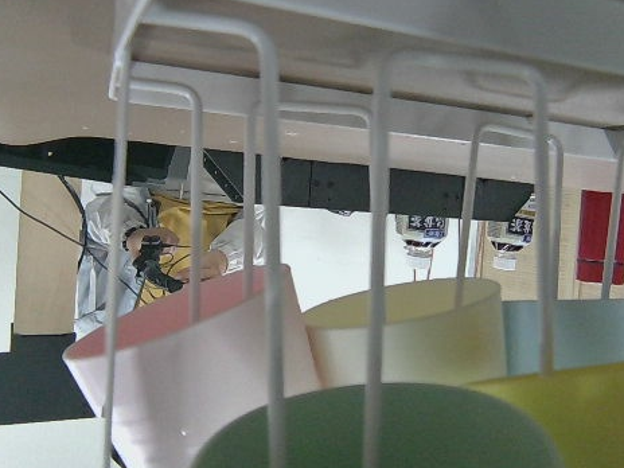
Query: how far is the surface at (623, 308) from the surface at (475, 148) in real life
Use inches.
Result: Around 3.1in
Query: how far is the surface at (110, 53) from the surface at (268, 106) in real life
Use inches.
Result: Around 4.1in
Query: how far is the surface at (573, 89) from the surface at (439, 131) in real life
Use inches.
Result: Around 2.3in
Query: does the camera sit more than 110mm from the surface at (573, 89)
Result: Yes
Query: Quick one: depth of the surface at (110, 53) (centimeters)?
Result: Around 20.4cm
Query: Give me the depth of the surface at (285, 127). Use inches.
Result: Around 13.8in
